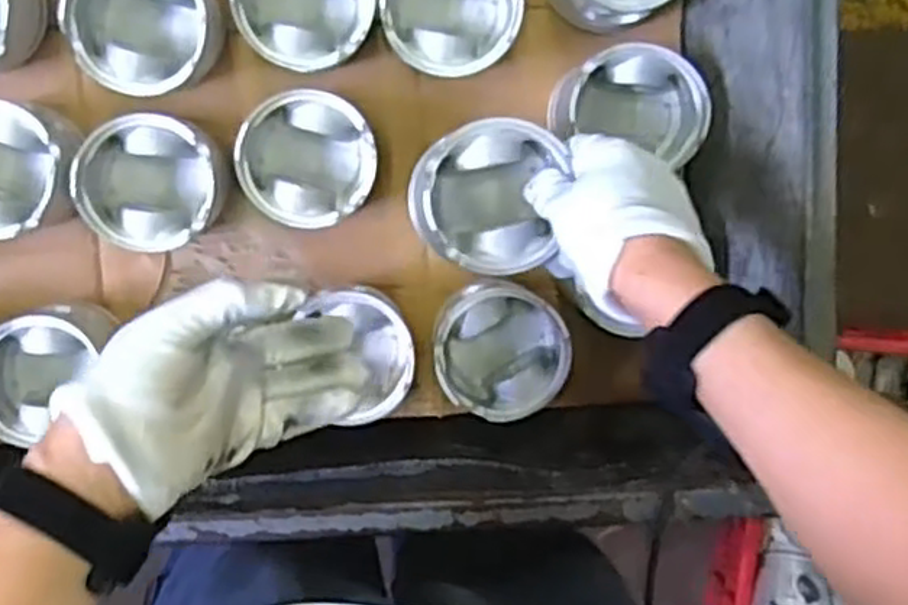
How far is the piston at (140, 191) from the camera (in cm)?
67.3
